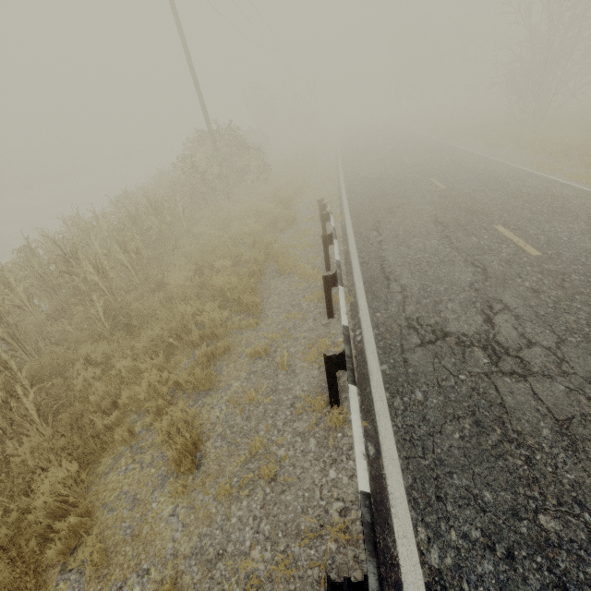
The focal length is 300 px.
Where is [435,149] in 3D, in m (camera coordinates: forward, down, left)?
(18.30, -9.06, -8.66)

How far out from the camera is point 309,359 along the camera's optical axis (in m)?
4.84

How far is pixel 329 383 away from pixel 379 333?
62.7 inches

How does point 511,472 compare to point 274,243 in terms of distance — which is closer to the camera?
point 511,472

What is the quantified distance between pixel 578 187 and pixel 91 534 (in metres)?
13.9

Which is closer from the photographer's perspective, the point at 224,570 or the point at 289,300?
the point at 224,570

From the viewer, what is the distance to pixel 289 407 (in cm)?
421

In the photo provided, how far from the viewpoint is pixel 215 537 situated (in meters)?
3.02

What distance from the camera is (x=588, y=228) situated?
22.1ft

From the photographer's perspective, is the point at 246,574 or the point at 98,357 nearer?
the point at 246,574

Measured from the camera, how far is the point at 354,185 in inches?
547

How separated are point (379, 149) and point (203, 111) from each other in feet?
41.7

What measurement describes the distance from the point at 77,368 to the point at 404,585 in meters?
5.91

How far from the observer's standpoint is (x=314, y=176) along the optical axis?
18016 mm

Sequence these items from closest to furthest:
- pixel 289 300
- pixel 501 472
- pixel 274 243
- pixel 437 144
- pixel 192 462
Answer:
pixel 501 472, pixel 192 462, pixel 289 300, pixel 274 243, pixel 437 144

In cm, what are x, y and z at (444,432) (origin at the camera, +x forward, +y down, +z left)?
(336, 156, -170)

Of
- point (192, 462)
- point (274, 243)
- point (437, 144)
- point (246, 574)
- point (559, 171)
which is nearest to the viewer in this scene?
point (246, 574)

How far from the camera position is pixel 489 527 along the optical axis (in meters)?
2.59

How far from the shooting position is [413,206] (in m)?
9.84

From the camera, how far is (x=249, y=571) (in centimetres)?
268

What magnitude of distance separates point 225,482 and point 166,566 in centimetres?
86

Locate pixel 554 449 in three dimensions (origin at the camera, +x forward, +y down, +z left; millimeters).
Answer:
(3000, 1561, -2630)

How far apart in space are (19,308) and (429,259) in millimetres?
9670
